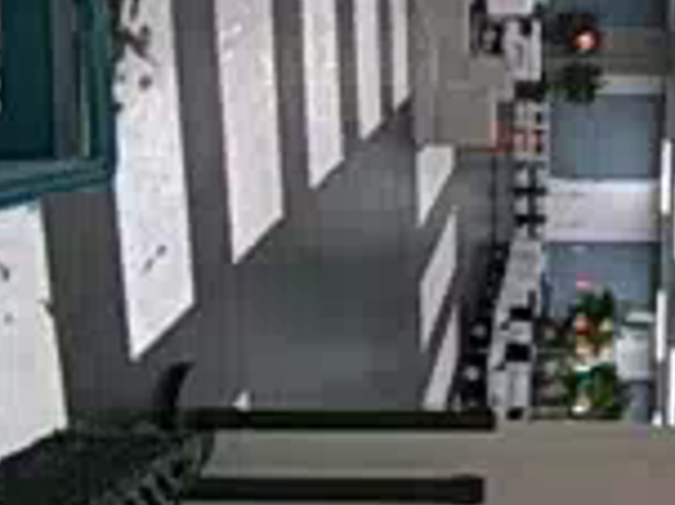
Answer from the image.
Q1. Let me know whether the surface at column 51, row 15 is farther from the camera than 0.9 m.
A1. No

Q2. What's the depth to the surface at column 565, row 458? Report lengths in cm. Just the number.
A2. 291.2

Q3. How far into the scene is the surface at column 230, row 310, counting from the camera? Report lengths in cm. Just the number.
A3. 333.0

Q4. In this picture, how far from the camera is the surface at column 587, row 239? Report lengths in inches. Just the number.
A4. 486.6

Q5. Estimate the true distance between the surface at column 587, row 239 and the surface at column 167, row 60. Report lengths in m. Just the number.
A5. 10.306

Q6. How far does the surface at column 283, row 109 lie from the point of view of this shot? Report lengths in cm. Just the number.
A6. 379.1

